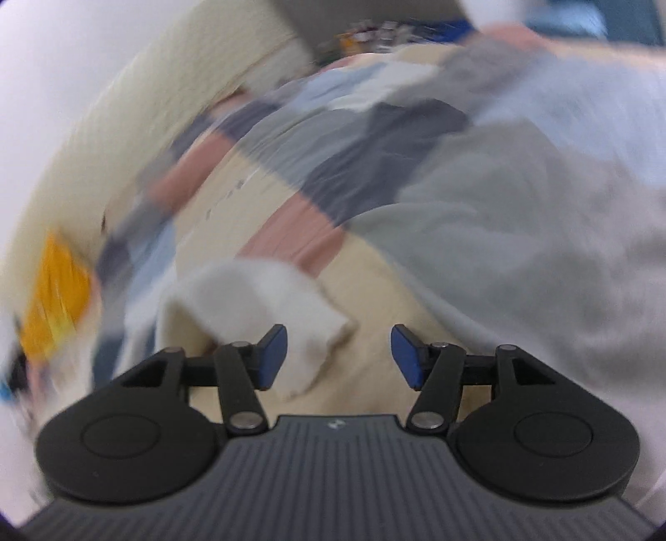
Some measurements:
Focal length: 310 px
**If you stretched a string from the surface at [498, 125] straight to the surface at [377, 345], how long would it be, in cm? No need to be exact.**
17 centimeters

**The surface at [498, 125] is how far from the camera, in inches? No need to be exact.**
7 inches

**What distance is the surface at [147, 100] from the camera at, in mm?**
817 millimeters

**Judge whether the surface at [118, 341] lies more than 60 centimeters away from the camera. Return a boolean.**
False

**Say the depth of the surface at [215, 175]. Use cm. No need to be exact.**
66 centimeters

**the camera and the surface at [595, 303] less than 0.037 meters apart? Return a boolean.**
False

